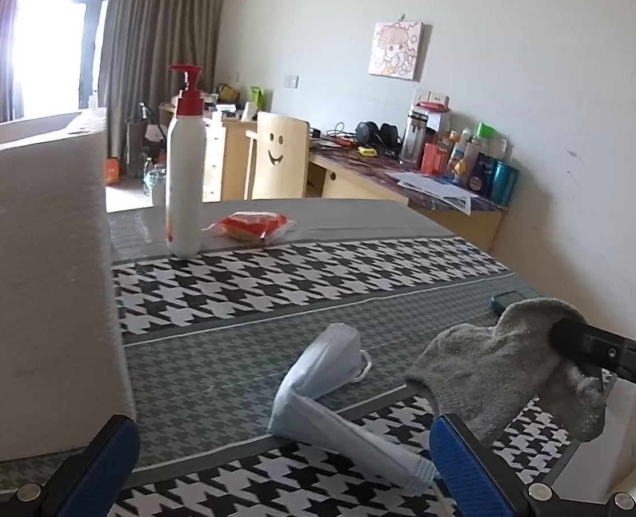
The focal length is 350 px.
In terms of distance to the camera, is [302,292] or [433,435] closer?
[433,435]

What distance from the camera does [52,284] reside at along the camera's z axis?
10.1 cm

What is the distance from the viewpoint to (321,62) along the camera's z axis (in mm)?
1884

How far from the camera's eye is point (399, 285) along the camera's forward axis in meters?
0.39

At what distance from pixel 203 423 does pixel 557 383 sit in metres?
0.20

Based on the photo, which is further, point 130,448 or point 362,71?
point 362,71

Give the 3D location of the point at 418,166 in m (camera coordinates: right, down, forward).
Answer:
(0.383, -0.355, 1.271)

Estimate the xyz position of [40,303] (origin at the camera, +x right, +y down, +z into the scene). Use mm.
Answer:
(-102, 12, 100)

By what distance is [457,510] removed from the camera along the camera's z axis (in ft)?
0.50

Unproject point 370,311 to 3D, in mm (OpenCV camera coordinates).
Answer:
(49, 48, 325)

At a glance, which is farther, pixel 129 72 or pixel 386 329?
pixel 129 72

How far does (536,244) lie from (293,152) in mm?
887

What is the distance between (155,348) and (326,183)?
93.1 cm

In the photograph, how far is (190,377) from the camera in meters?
0.21

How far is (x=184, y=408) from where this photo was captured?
0.19 meters

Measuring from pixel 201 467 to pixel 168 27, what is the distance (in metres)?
3.92

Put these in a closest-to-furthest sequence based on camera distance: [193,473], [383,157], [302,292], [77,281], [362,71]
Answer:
[77,281]
[193,473]
[302,292]
[383,157]
[362,71]

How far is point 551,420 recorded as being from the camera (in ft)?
0.76

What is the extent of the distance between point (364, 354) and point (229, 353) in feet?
0.34

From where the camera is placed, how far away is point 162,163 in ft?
8.54

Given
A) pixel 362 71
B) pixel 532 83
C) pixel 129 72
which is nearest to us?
pixel 532 83

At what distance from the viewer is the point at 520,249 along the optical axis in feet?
3.64

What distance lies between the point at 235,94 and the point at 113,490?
124.58 inches
